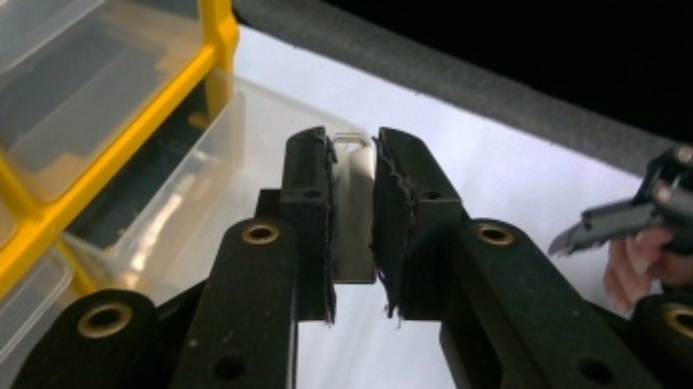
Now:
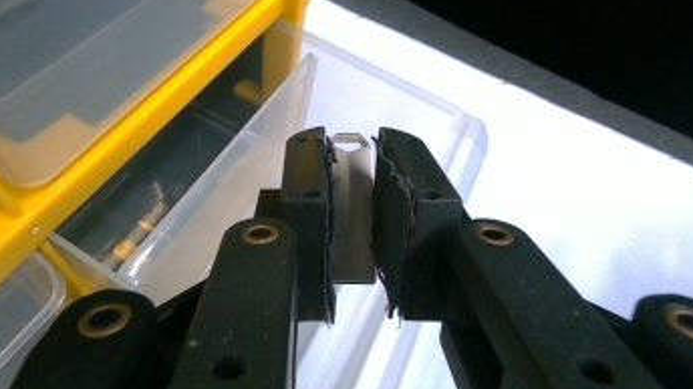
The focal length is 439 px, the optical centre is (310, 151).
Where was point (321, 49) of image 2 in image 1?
[247, 87]
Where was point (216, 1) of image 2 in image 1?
[163, 62]
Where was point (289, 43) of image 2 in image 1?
[223, 84]
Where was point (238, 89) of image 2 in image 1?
[191, 119]
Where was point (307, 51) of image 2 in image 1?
[237, 89]
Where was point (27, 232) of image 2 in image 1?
[46, 232]
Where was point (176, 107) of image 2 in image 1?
[140, 140]
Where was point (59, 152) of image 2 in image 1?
[63, 177]
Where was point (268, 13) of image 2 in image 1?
[205, 64]
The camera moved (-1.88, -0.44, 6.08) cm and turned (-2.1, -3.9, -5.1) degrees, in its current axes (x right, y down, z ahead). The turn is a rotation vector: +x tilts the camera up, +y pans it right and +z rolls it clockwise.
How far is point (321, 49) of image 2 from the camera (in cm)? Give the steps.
In image 1: (247, 87)
Lens distortion: small
Without the rotation = (247, 87) rotated by (2.1, 3.9, 5.1) degrees = (284, 67)
Disparity in x = 284 - 321 = -37 px
Pixels from centre = 284 - 310 = -26 px
Depth = (focal length * move right - pixels from centre * move ahead) / disparity = (439 * (-1.88) - (-26) * 6.08) / (-37) = (-825.32 - (-158.08)) / (-37) = -667.24 / (-37) = 18.0 cm
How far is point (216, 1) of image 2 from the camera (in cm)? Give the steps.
In image 1: (163, 62)
Lens distortion: small
Without the rotation = (163, 62) rotated by (2.1, 3.9, 5.1) degrees = (203, 36)
Disparity in y = 36 - 1 = 35 px
Pixels from centre = 36 - 151 = -115 px
Depth = (focal length * move down - pixels from centre * move ahead) / disparity = (439 * (-0.44) - (-115) * 6.08) / 35 = (-193.16 - (-699.2)) / 35 = 506.04 / 35 = 14.5 cm
